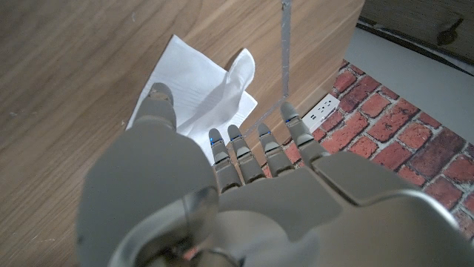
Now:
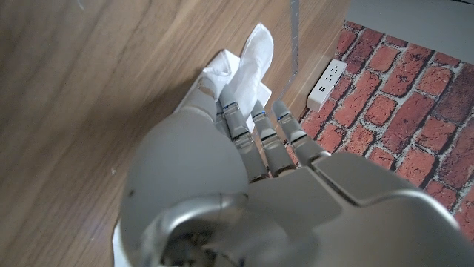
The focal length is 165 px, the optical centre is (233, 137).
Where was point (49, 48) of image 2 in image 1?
out of view
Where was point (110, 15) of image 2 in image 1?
out of view
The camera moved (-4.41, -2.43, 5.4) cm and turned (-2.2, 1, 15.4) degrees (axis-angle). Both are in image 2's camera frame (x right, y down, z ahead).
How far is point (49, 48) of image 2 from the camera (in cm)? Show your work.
Same point in image 1: out of view, so can't triangulate
Depth ~ 6.0 cm
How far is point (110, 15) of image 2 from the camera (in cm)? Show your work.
Same point in image 1: out of view, so can't triangulate
Depth ~ 6.7 cm
